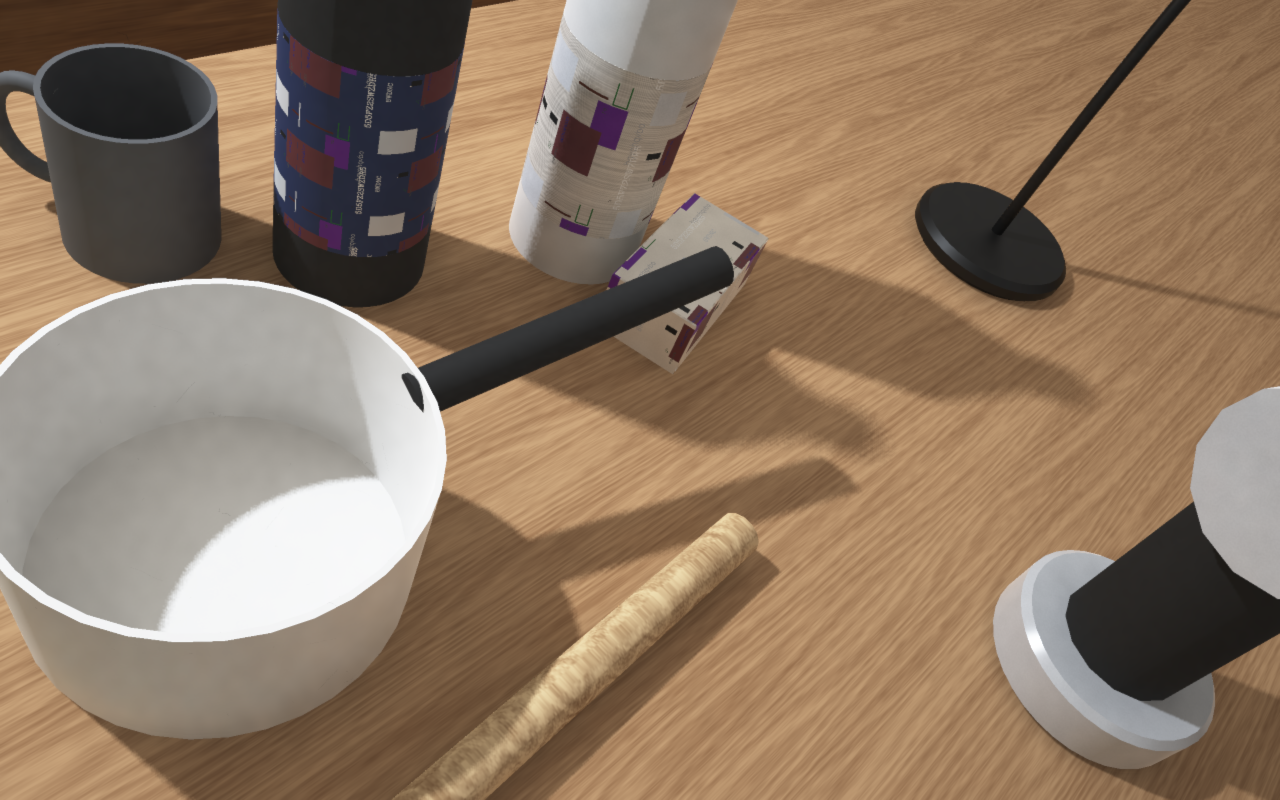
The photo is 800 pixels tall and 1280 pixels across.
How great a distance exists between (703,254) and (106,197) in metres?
0.297

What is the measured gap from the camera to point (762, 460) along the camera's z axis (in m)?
0.576

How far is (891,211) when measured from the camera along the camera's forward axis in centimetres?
79.4

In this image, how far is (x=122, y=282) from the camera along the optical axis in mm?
518

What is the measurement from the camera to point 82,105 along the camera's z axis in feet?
1.656

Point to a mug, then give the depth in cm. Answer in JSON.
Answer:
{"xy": [126, 183], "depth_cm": 47.1}

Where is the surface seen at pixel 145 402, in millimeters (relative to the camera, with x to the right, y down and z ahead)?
(-230, 1, 448)

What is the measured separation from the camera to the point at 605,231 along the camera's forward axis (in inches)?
23.38

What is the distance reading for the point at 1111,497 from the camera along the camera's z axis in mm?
650

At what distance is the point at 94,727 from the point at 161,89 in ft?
1.079

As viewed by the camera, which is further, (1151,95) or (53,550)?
(1151,95)

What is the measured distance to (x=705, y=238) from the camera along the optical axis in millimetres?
621

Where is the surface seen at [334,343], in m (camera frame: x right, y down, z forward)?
(-0.140, -0.026, 0.441)

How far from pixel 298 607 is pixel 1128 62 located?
643 millimetres

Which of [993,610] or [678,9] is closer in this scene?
[678,9]

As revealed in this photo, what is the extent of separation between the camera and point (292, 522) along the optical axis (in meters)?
0.456

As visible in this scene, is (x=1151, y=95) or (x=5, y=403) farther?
(x=1151, y=95)

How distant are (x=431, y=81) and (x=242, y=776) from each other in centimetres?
31.8
